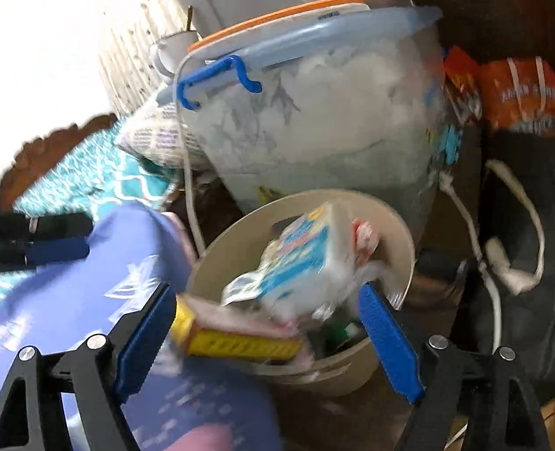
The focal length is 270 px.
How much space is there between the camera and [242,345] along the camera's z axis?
18.3 cm

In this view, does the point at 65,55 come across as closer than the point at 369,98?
No

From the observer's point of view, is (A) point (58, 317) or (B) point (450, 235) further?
(B) point (450, 235)

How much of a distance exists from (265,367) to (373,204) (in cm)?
18.7

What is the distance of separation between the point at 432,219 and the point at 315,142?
322 mm

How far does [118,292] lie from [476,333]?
20.74 inches

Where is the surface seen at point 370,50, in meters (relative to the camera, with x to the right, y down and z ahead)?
(0.097, -0.177, 0.223)

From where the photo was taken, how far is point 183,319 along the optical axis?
7.00 inches

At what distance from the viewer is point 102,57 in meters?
1.690

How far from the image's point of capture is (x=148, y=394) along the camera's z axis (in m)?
0.157

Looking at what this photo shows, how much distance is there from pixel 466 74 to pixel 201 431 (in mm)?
1080

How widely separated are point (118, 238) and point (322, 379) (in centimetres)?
42.5

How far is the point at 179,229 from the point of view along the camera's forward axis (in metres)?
0.519

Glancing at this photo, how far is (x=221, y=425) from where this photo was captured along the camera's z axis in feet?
0.457

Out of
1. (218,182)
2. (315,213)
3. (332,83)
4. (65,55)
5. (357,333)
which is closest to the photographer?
(357,333)

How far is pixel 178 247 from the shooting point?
0.465 m

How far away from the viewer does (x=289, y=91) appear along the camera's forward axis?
29.5 centimetres

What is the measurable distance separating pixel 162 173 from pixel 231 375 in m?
0.672

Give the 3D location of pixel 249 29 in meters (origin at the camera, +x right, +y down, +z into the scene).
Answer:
(-0.030, -0.228, 0.253)

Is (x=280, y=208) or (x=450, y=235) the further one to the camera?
(x=450, y=235)

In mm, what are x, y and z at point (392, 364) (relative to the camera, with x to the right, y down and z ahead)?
(40, 48, 78)

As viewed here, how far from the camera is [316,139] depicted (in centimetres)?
33.0

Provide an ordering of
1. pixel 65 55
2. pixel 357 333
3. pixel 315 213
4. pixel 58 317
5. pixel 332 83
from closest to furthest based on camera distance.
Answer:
pixel 357 333 → pixel 315 213 → pixel 332 83 → pixel 58 317 → pixel 65 55
